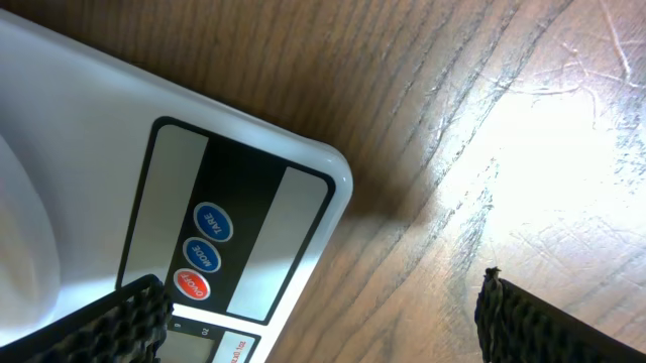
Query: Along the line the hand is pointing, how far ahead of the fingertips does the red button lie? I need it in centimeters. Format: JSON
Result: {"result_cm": 1.7}
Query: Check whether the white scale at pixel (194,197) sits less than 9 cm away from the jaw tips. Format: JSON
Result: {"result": true}
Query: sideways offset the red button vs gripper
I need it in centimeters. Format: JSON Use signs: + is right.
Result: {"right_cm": -4.6}
